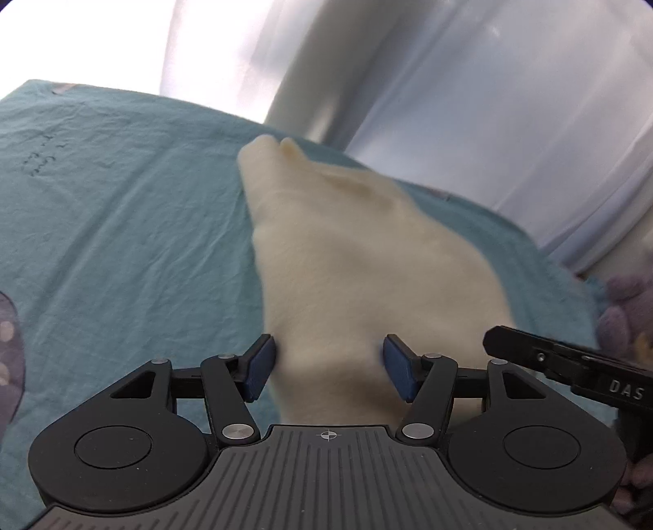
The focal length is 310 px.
Prompt: I need to know: is the spot at pixel [317, 225] nearer the camera than the spot at pixel [588, 256] is? (Y/N)
Response: Y

Prompt: Find the real distance, not the image one, between the teal bedsheet at [123, 224] and the spot at pixel [260, 239]. (in mm) A rough figure will do.
Response: 120 millimetres

Prompt: The spot at pixel [537, 299] or the teal bedsheet at [123, 224], farther from camera?
Response: the spot at pixel [537, 299]

